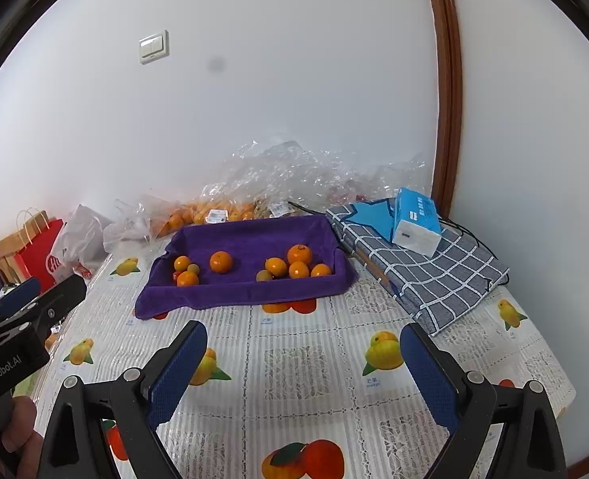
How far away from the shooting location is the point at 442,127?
1.880ft

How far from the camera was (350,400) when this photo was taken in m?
0.228

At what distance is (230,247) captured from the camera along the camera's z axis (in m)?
0.510

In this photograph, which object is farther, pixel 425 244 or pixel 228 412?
pixel 425 244

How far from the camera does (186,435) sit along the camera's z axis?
193 mm

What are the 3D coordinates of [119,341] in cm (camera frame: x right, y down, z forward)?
(-29.1, 16.0, 30.5)

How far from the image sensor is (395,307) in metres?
0.343

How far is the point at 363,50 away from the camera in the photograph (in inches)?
19.29

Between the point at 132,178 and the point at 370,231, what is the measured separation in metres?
0.688

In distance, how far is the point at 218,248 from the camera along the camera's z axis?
510mm

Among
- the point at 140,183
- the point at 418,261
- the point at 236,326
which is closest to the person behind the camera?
the point at 236,326

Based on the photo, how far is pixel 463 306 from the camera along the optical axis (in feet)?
0.972

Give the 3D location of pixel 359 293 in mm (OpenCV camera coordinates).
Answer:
(103, 85, 374)

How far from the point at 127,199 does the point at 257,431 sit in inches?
29.55

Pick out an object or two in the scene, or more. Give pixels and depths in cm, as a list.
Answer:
- purple towel [251, 235]: 53.3 cm
- greenish fruit [264, 275]: 39.4 cm
- fruit-print tablecloth [299, 367]: 27.4 cm

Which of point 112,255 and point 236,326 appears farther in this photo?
point 112,255

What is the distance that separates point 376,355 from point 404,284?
0.366 ft

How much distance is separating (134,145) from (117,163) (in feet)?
0.298
